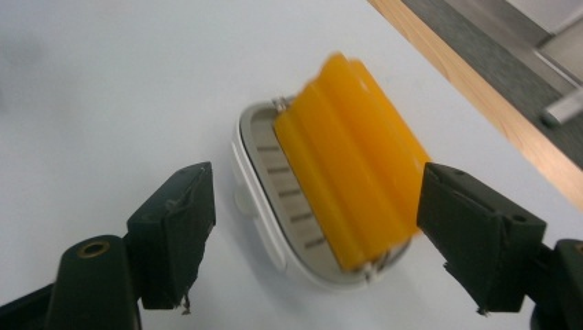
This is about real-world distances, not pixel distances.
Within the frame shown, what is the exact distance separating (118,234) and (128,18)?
0.213 meters

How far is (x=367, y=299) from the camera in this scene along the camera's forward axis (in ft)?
0.651

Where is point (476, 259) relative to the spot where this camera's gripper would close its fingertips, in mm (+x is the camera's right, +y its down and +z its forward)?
(36, 16, -40)

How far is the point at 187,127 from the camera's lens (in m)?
0.242

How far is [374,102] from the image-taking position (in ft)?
0.571

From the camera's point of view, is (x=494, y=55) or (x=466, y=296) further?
(x=494, y=55)

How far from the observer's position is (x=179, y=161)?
22.9 centimetres

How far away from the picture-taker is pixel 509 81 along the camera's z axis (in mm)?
1366

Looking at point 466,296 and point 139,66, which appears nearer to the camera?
point 466,296

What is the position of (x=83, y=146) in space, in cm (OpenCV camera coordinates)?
(-15.9, -1.4, 22.7)

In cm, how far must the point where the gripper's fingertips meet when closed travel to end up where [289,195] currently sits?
7.8

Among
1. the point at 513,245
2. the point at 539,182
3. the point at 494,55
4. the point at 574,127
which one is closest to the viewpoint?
the point at 513,245

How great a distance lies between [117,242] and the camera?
0.065 meters

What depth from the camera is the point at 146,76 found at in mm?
260

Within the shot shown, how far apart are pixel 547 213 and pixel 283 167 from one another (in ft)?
0.721

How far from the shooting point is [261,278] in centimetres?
19.8

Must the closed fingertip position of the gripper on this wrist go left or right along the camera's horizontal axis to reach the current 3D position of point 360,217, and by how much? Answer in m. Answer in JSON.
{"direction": "right", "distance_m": 0.030}

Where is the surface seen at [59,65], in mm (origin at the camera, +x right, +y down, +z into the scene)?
(-201, -86, 258)

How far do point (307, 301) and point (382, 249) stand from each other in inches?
2.67

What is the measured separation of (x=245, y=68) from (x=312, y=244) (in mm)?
177

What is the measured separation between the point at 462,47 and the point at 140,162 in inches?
64.07

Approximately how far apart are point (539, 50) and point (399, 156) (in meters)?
1.864

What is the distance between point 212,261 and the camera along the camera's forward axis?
200mm

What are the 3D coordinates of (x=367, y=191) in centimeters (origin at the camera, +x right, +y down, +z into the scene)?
(4.3, 1.5, 16.8)

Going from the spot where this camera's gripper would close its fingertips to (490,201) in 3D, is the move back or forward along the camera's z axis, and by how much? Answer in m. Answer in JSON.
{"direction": "back", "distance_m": 0.041}

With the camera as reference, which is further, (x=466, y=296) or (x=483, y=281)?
(x=466, y=296)

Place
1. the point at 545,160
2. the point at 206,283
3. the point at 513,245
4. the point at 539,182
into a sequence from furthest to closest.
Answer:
the point at 545,160
the point at 539,182
the point at 206,283
the point at 513,245
